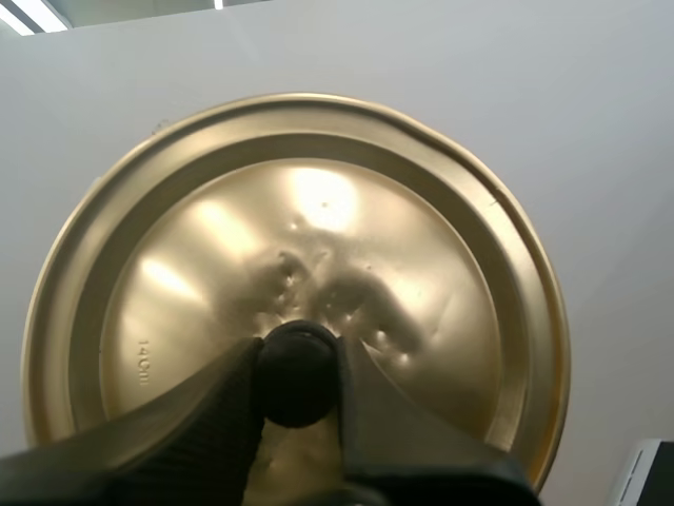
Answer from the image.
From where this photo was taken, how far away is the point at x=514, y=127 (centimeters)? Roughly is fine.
Roughly 43 centimeters.
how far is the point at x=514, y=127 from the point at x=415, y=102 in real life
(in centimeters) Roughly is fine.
Roughly 12 centimeters.
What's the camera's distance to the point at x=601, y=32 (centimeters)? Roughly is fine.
Roughly 44 centimeters.
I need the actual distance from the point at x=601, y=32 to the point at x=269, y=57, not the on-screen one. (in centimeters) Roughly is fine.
Roughly 36 centimeters.
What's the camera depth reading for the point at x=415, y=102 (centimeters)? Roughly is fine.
Roughly 39 centimeters.
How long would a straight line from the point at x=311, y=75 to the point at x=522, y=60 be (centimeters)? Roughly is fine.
Roughly 22 centimeters.
